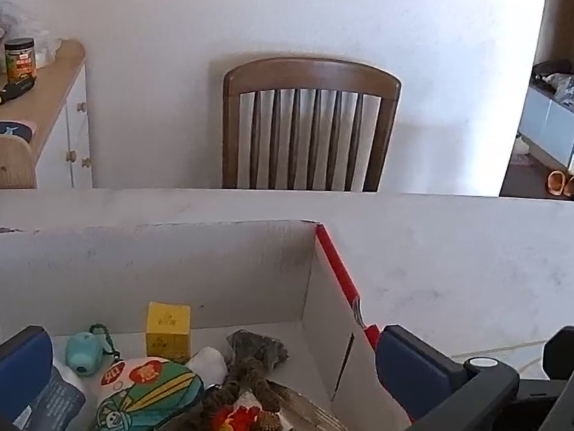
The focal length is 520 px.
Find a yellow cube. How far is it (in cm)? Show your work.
Pixel: (167, 331)
Edges: (145, 332), (190, 333)
Size in pixels = sqrt((190 - 145)^2 + (333 - 332)^2) = 45 px
Actual size: about 3.1 cm
Depth = focal length * actual size / size in pixels = 520 * 3.1 / 45 = 35.8 cm
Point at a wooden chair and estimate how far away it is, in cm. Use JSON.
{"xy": [310, 125], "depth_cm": 127.7}
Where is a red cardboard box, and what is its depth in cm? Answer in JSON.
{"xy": [152, 259], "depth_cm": 41.1}
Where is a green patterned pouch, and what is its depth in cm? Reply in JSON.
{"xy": [145, 400], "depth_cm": 31.1}
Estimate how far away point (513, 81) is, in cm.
133.1
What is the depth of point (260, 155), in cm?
128.7
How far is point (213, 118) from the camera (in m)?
1.303
